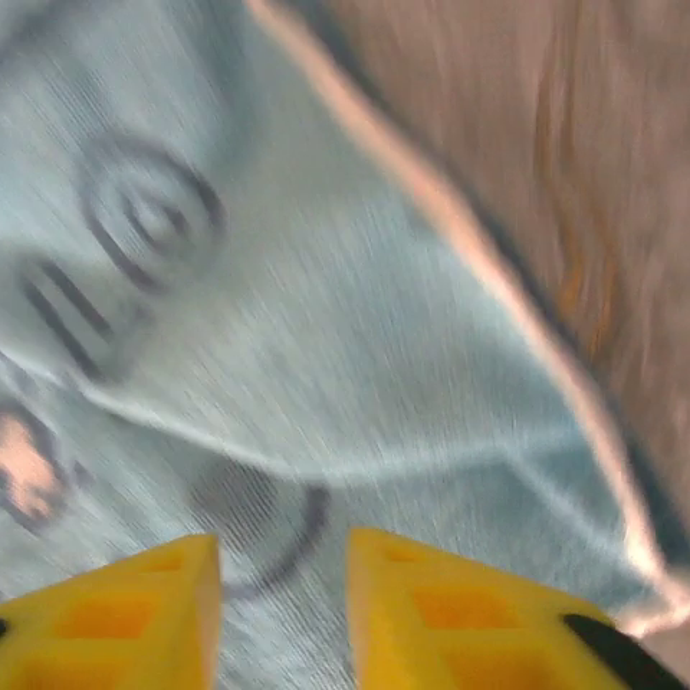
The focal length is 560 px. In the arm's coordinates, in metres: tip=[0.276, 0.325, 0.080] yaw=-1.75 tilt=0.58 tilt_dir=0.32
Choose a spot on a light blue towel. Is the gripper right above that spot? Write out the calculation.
Light blue towel: pixel (150, 308)
Where the gripper would land: (352, 486)
Offset right in the picture ≈ -0.059 m
Offset up in the picture ≈ 0.052 m
Picture right, in the arm's axes = (cos(yaw), sin(yaw)) = (cos(-1.75), sin(-1.75)) = (-0.178, -0.984)
Picture up, in the arm's axes = (-sin(yaw), cos(yaw)) = (0.984, -0.178)
Move = offset right × picture right + offset up × picture up = -0.059 × (-0.178, -0.984) + 0.052 × (0.984, -0.178) = (0.062, 0.049) m
Target = tip + move = (0.276, 0.325) + (0.062, 0.049) = (0.338, 0.374) m
Length of the move = √(0.062² + 0.049²) = 0.079 m
Lined up (within 0.02 m)? 0.079 ≥ 0.02, so no
